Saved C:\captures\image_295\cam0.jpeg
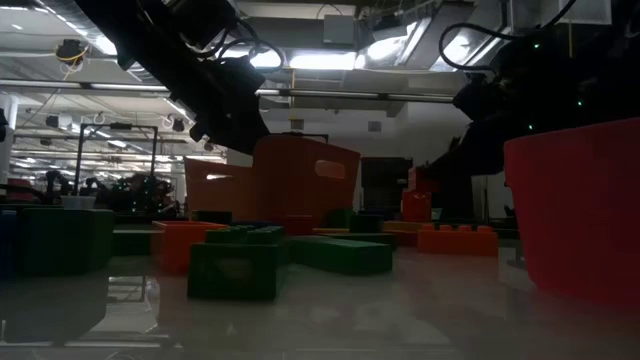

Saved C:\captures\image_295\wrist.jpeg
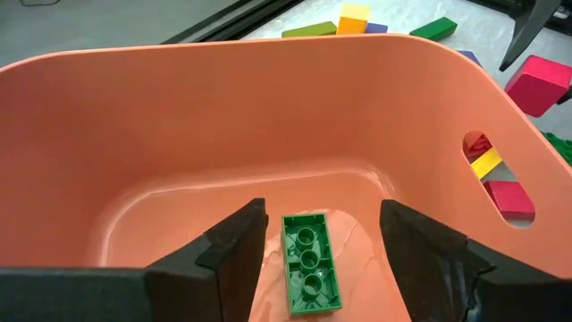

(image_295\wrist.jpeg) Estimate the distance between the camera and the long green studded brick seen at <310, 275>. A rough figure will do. 19 cm
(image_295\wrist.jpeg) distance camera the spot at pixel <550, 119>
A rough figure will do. 32 cm
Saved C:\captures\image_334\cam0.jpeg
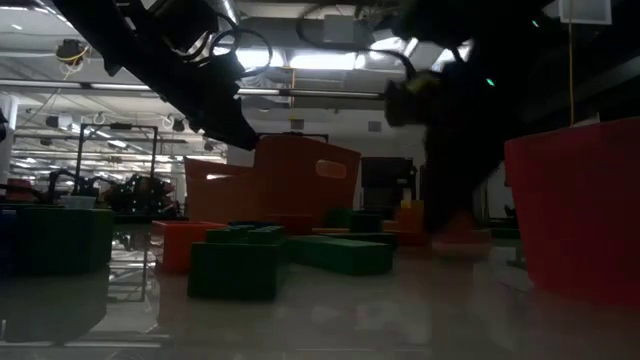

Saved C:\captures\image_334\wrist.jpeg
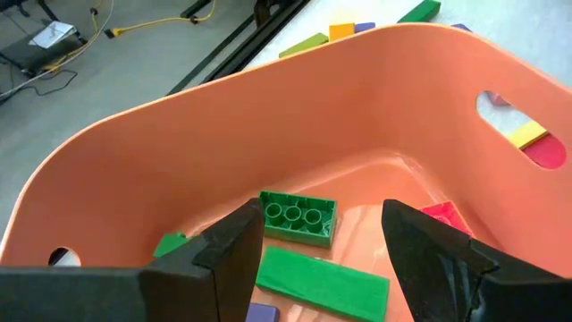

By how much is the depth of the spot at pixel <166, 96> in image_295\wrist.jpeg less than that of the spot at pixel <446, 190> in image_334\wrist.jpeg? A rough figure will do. 5 cm
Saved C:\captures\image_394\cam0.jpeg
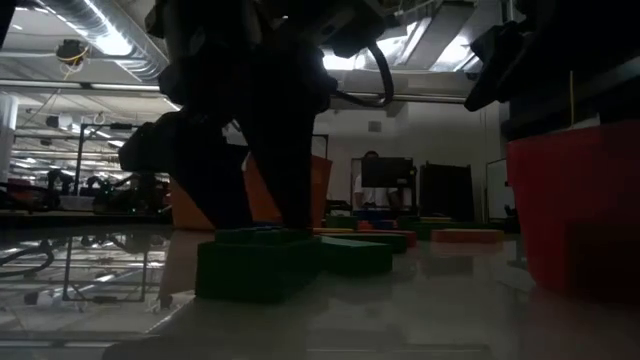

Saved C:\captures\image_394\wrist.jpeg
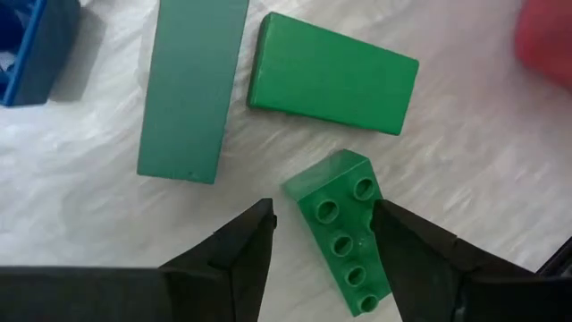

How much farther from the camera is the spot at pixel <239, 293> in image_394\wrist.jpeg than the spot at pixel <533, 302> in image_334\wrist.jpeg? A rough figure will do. 2 cm
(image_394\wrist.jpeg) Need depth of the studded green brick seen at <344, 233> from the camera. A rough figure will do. 11 cm
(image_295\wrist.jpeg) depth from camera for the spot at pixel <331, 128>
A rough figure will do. 23 cm
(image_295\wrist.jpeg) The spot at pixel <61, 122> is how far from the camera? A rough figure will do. 17 cm
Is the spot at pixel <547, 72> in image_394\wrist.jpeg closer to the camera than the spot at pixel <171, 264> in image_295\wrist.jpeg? No
